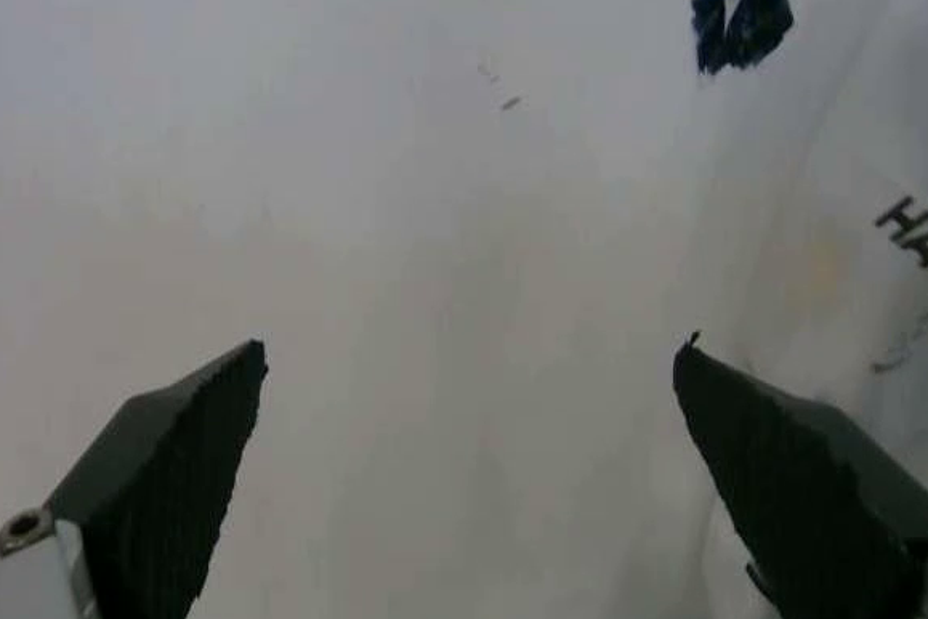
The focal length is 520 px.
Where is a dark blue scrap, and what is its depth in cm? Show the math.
Location: (738, 44)
Edges: (693, 24), (792, 24)
Apparent size = 792 - 693 = 99 px
Real size ≈ 6.3 cm
Depth = focal length * real size / apparent size = 520 * 6.3 / 99 = 33.1 cm
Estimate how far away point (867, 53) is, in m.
0.32
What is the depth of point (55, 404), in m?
0.36
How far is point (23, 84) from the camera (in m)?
0.32
